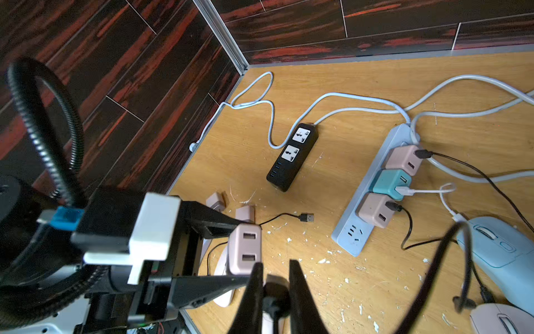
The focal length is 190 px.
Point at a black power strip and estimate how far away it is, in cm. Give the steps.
Pixel: (284, 169)
Endpoints: (275, 185), (311, 124)
Span in pixels = √((311 - 275)² + (185 - 124)²) = 71 px
Real span ≈ 16.0 cm
Distance = focal length × real span / span in pixels = 190 × 16.0 / 71 = 42.8 cm
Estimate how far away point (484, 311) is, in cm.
21.6
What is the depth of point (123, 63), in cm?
52.7
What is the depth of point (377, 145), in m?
0.38
